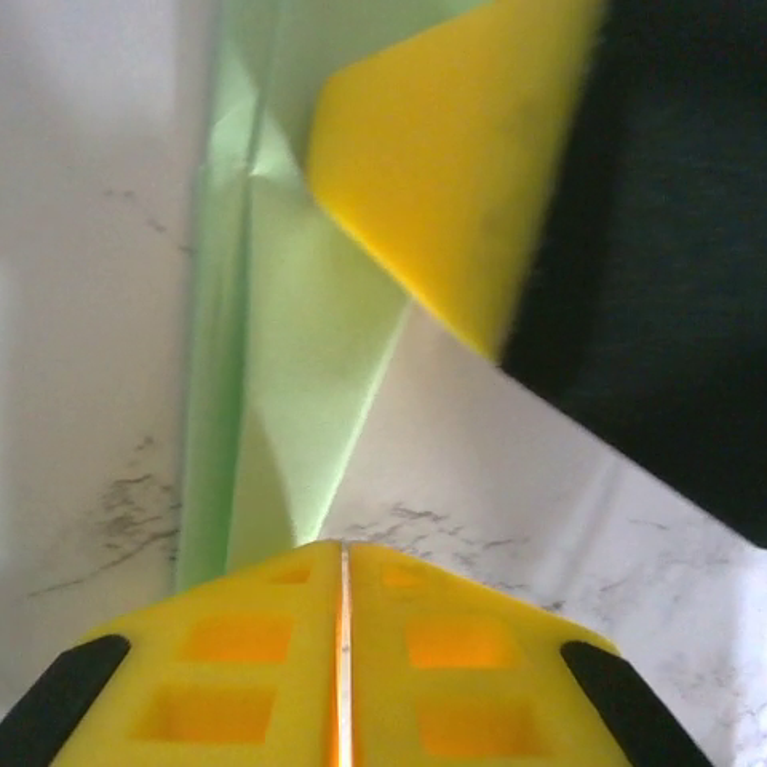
In the image from the wrist camera, what shift lines the gripper up on the thin pale green paper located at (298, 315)?
A. left by 0.7 cm, down by 3.7 cm
B. left by 0.7 cm, up by 3.7 cm
Answer: B.
The thin pale green paper: how far in front of the fingers, along the direction the hand points?
Answer: 1.4 cm
